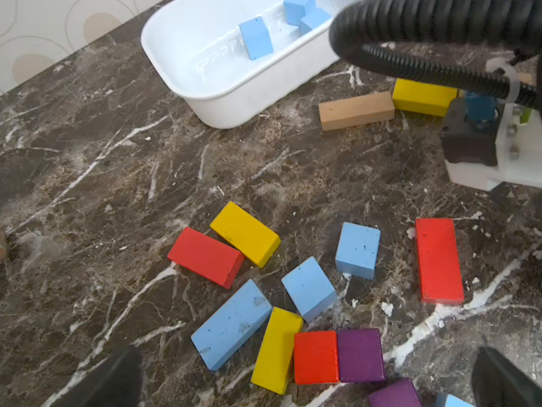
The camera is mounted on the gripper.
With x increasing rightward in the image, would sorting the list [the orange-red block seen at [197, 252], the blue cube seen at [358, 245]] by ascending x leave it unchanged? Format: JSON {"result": "yes"}
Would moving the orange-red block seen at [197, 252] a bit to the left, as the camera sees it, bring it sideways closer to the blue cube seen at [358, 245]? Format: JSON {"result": "no"}
